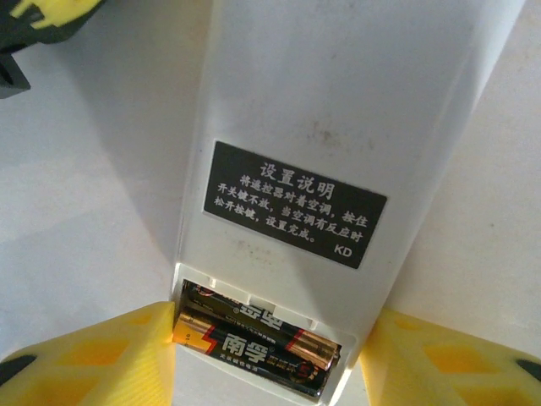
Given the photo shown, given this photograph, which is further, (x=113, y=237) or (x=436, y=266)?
(x=113, y=237)

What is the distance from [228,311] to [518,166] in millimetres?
73

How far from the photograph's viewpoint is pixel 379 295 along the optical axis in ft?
0.23

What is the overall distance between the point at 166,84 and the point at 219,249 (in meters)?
0.05

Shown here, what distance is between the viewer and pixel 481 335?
8.0cm

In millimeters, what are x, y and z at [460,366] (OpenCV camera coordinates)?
(40, 34, 68)

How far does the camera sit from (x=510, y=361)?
0.204 feet

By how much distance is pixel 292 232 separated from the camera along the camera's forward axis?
0.07 metres

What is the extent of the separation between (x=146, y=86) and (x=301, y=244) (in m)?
0.07

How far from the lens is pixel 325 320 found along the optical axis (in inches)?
2.94

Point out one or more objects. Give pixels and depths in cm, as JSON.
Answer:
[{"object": "remote control", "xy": [338, 127], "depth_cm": 6.1}]

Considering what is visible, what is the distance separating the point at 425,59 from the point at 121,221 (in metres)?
0.10

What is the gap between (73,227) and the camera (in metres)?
0.12

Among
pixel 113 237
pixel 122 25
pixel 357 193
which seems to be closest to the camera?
pixel 357 193

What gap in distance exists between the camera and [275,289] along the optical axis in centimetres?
7.5

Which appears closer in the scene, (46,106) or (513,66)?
(513,66)

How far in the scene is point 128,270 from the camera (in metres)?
0.12

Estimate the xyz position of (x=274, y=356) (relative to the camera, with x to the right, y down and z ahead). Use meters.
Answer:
(0.001, 0.038, 0.083)
